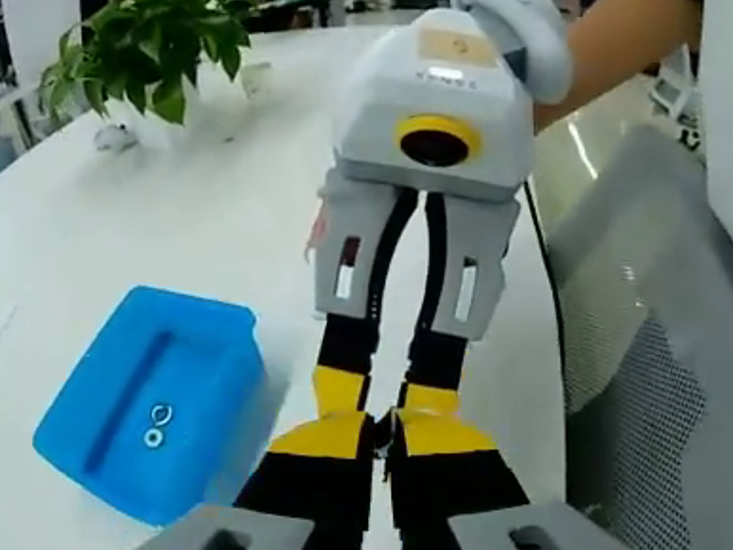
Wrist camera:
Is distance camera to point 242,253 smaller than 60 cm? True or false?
true
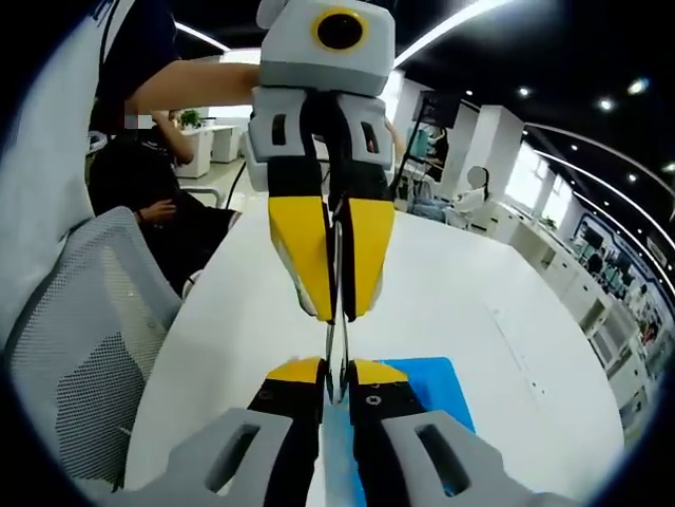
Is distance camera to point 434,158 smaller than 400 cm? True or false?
true
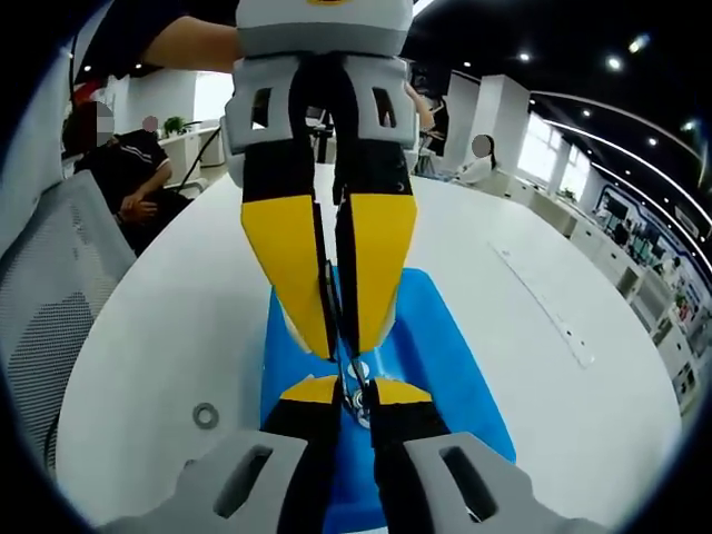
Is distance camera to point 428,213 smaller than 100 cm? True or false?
true
